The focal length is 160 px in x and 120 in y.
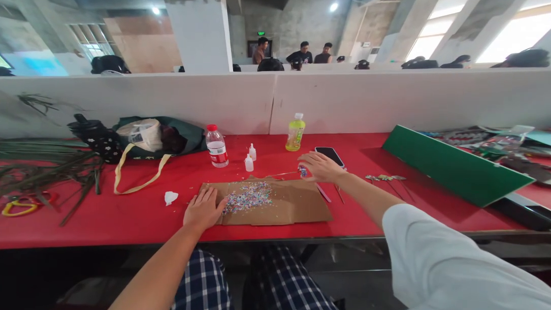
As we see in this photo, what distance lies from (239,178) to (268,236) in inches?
10.02

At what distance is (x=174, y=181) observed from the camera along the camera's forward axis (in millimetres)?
535

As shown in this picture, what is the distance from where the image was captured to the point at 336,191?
0.535 meters

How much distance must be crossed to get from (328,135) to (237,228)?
750mm

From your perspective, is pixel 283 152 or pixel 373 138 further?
pixel 373 138

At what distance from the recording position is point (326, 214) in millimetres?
451

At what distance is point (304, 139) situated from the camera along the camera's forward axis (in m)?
0.873

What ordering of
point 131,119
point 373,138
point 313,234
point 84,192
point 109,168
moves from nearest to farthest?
point 313,234
point 84,192
point 109,168
point 131,119
point 373,138

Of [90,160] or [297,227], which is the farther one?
[90,160]

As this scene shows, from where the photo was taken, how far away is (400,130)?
0.730 meters

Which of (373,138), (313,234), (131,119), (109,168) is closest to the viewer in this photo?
(313,234)

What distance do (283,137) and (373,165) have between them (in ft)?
1.477

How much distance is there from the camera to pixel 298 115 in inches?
25.49

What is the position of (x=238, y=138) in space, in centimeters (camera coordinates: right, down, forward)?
(-20.4, -12.4, 85.8)

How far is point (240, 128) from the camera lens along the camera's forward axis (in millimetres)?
843

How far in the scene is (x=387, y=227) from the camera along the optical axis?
288mm

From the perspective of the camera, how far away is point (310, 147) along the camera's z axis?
789 millimetres

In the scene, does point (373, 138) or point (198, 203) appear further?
point (373, 138)

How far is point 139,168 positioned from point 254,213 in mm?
536

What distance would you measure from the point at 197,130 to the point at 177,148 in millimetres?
132

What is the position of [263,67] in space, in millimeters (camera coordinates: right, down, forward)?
(-77, -741, 1006)

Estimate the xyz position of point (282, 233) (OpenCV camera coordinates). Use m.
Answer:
(0.014, 0.252, 0.407)

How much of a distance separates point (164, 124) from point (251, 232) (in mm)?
641
